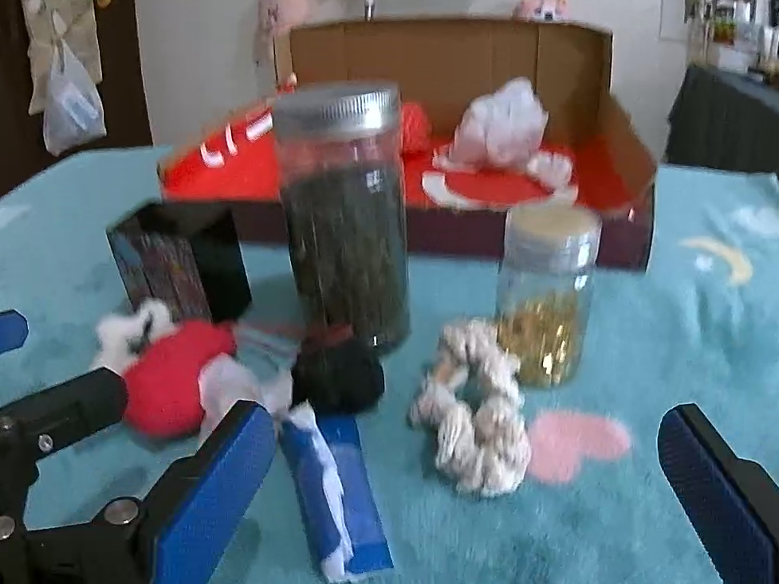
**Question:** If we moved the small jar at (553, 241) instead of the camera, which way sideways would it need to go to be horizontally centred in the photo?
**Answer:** left

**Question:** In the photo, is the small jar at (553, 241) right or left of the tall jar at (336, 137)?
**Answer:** right

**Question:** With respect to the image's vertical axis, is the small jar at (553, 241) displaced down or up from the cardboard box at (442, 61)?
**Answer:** down

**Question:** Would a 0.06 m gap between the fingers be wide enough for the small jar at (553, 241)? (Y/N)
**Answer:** Y

